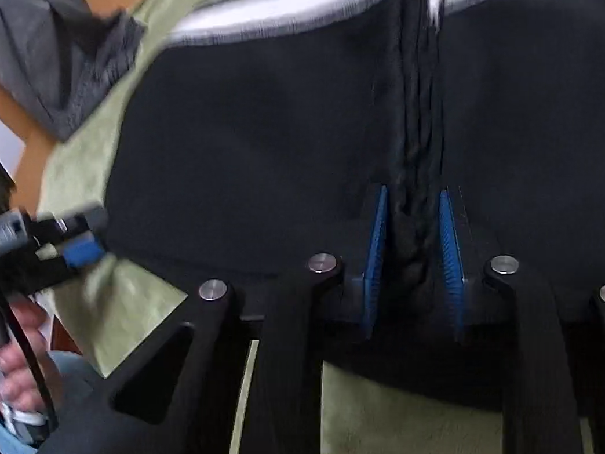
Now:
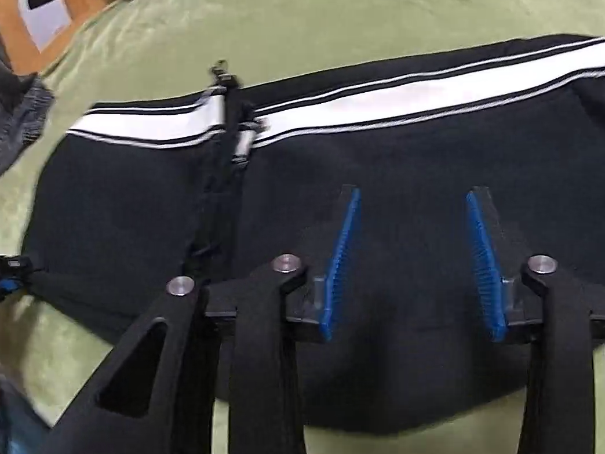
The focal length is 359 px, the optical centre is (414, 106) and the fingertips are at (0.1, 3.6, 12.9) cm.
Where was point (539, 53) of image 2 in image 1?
out of view
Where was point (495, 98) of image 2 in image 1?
out of view
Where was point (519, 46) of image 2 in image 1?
out of view
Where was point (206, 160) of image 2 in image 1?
[386, 16]
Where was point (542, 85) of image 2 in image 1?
out of view
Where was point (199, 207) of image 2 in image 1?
[387, 88]
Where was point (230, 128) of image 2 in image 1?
out of view
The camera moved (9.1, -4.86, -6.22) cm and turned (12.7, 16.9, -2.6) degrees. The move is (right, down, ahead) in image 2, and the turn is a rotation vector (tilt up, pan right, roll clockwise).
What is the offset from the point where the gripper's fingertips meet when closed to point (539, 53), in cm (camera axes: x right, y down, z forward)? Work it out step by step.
Same point in image 1: out of view, so can't triangulate
Depth ≈ 30.5 cm
Right of the camera ≈ 11.2 cm
Down from the camera ≈ -4.7 cm
Offset = (right, down, depth) − fingertips = (11.2, -4.7, 30.5) − (0.1, 3.6, 12.9) = (11.1, -8.3, 17.6) cm
Is that point where the fingertips would close? no
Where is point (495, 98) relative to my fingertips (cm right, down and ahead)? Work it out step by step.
Same point in image 1: out of view, so can't triangulate
Depth ≈ 28.5 cm
Right of the camera ≈ 6.6 cm
Down from the camera ≈ -0.6 cm
Offset = (right, down, depth) − fingertips = (6.6, -0.6, 28.5) − (0.1, 3.6, 12.9) = (6.5, -4.2, 15.6) cm
Is that point where the fingertips would close? no
